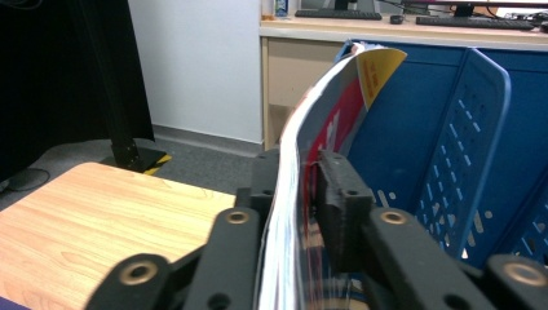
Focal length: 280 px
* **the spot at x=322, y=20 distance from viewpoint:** 136.2cm.
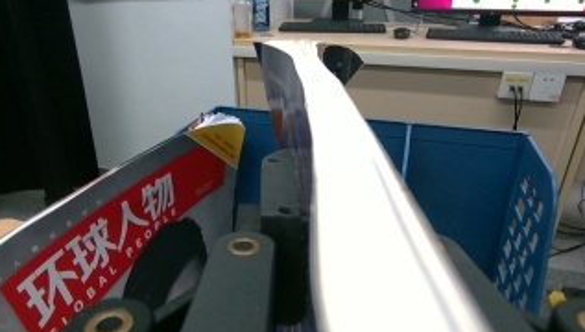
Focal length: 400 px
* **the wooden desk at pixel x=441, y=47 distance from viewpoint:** 134.4cm.
